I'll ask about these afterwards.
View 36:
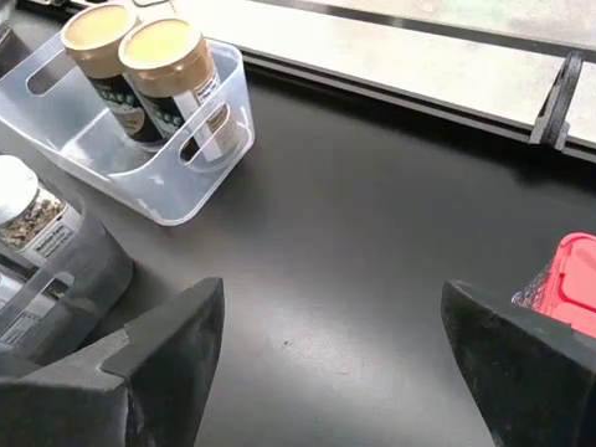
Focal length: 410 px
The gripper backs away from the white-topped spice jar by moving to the right.
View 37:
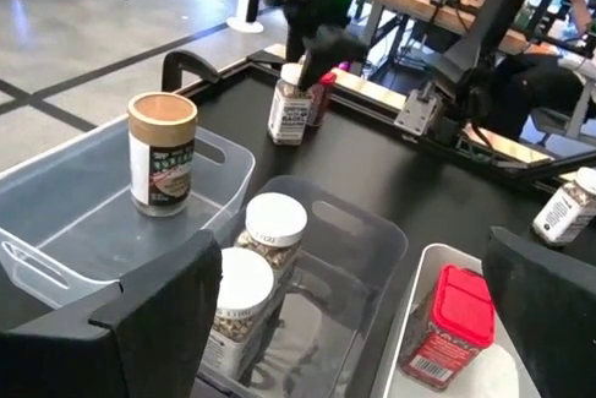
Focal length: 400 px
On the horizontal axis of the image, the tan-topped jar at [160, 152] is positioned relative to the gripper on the left.
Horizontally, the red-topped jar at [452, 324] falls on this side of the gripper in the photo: right
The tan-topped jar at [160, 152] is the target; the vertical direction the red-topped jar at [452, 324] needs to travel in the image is up.
